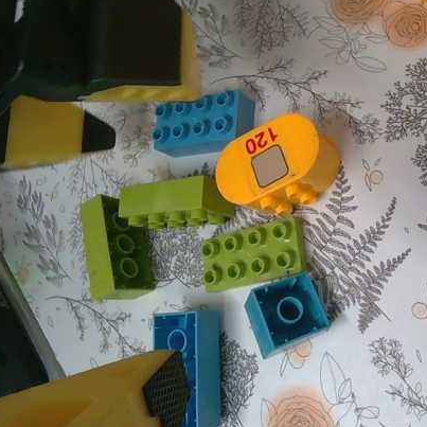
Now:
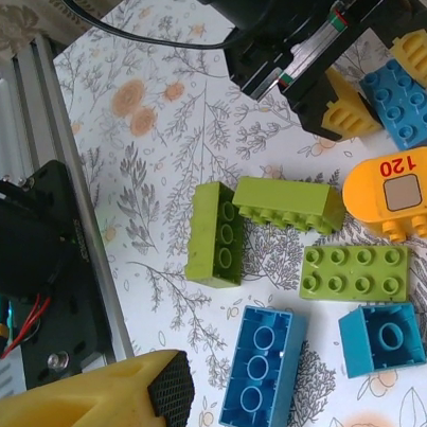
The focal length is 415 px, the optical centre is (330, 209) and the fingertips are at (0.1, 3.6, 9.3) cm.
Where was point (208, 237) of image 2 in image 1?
[102, 252]
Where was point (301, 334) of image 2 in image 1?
[216, 327]
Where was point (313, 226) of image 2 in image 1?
[202, 219]
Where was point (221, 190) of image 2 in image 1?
[106, 202]
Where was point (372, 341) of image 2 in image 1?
[270, 320]
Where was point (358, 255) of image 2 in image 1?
[249, 237]
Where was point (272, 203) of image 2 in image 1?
[156, 207]
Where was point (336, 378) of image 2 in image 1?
[258, 361]
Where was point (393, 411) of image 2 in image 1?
[314, 378]
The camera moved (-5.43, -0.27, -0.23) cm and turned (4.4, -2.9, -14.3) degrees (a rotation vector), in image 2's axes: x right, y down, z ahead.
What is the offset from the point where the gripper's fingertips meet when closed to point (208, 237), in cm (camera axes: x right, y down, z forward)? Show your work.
Match in image 1: (102, 252)
Lens distortion: small
Without the rotation = (102, 252) rotated by (-4.4, 2.9, 14.3) degrees = (120, 228)
Shift in x = 120 − 208 = -88 px
Pixels from centre = 120 − 330 = -210 px
Depth = (focal length × move right − pixels from centre × move ahead) / shift = (415 × (-5.43) − (-210) × (-0.23)) / (-88) = (-2253.45 − 48.3) / (-88) = -2301.75 / (-88) = 26.2 cm
Right of the camera = (x − centre x) × depth / focal length = (208 − 330) × 26.2 / 415 = -7.7 cm
Down from the camera = (y − centre y) × depth / focal length = (237 − 209) × 26.2 / 415 = 1.8 cm
Offset = (right, down, depth) − fingertips = (-7.7, 1.8, 26.2) − (0.1, 3.6, 9.3) = (-7.8, -1.8, 16.9) cm
Between the fingers? no
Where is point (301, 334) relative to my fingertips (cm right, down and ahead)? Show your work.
Match in image 1: (216, 327)
Lens distortion: small
Without the rotation = (216, 327) rotated by (-4.4, 2.9, 14.3) degrees = (206, 330)
Shift in x = 206 − 301 = -95 px
Pixels from centre = 206 − 330 = -124 px
Depth = (focal length × move right − pixels from centre × move ahead) / shift = (415 × (-5.43) − (-124) × (-0.23)) / (-95) = (-2253.45 − 28.52) / (-95) = -2281.97 / (-95) = 24.0 cm
Right of the camera = (x − centre x) × depth / focal length = (301 − 330) × 24.0 / 415 = -1.7 cm
Down from the camera = (y − centre y) × depth / focal length = (334 − 209) × 24.0 / 415 = 7.2 cm
Offset = (right, down, depth) − fingertips = (-1.7, 7.2, 24.0) − (0.1, 3.6, 9.3) = (-1.8, 3.6, 14.7) cm
Between the fingers? no
